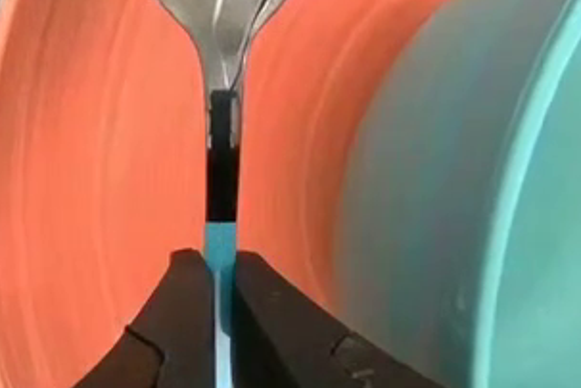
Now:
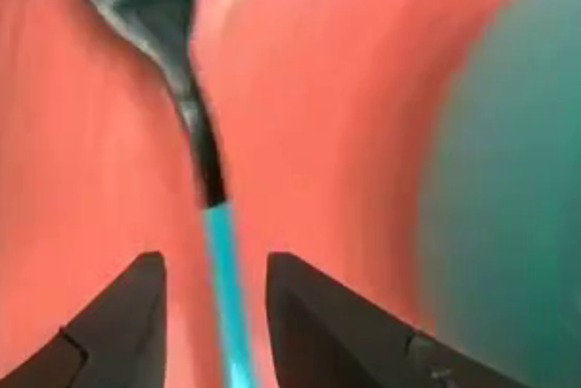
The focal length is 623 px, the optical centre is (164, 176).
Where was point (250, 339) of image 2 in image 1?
hidden
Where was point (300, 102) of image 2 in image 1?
[292, 85]
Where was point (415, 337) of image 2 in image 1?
on the gripper
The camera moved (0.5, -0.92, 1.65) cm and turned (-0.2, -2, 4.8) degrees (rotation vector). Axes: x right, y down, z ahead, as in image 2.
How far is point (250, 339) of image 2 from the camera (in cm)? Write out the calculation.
In image 1: hidden, so can't triangulate
Depth by eye ≈ 12.7 cm
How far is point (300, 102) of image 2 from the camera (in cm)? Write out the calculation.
In image 1: (292, 85)
Lens distortion: small
Without the rotation = (292, 85) rotated by (0.2, 2, -4.8) degrees = (307, 71)
Parallax in y = 71 - 102 = -31 px
Pixels from centre = 71 - 176 = -105 px
Depth = (focal length * move down - pixels from centre * move ahead) / parallax = (623 * (-0.92) - (-105) * 1.65) / (-31) = (-573.16 - (-173.25)) / (-31) = -399.91 / (-31) = 12.9 cm
